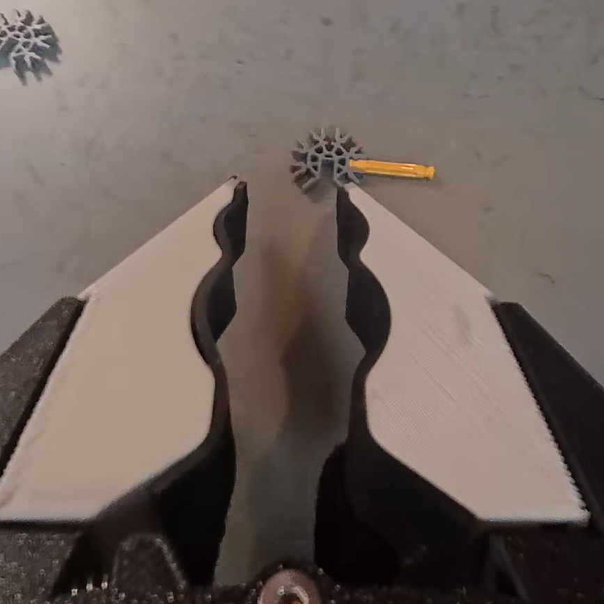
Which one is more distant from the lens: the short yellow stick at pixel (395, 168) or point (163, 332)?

Probably the short yellow stick at pixel (395, 168).

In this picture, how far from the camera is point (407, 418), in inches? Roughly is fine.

3 in from the camera.

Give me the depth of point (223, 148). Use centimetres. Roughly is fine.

Depth: 17 cm.

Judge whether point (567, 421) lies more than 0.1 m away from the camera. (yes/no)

no

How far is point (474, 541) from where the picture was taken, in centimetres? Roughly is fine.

It's 7 cm away.

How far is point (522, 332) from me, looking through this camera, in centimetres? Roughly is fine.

About 9 cm from the camera.

